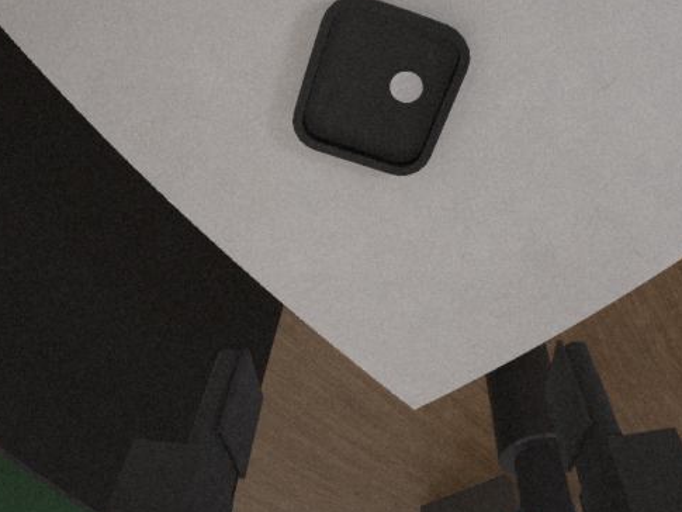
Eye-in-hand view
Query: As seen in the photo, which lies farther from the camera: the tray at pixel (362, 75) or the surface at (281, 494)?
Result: surface at (281, 494)
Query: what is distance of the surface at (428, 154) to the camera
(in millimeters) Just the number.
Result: 329
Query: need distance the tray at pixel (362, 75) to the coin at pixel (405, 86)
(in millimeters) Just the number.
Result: 29
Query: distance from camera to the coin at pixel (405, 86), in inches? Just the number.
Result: 12.2
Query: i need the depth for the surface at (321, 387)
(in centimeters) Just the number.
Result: 154.7
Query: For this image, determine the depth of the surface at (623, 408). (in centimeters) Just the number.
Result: 151.5
